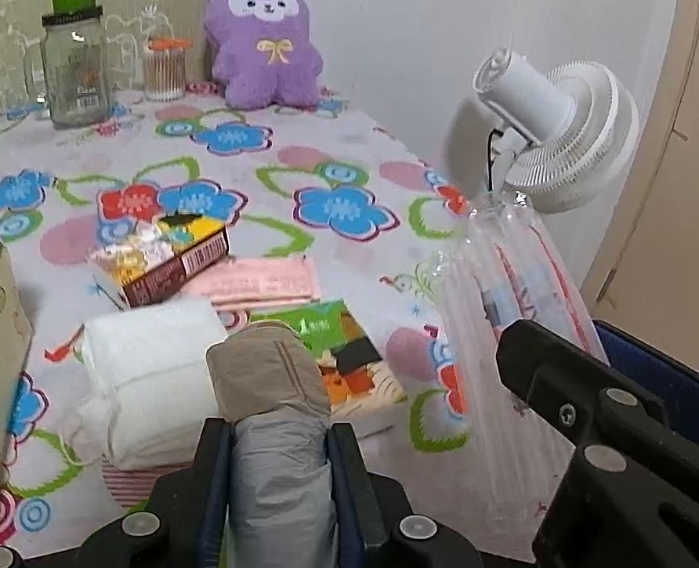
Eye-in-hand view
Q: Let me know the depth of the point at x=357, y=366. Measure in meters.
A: about 0.219 meters
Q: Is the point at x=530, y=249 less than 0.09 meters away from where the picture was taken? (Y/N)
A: N
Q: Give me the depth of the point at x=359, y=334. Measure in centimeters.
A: about 23.5 centimeters
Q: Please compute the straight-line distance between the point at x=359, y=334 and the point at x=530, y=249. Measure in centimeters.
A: about 11.2 centimeters
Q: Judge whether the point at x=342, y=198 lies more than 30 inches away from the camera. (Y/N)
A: N
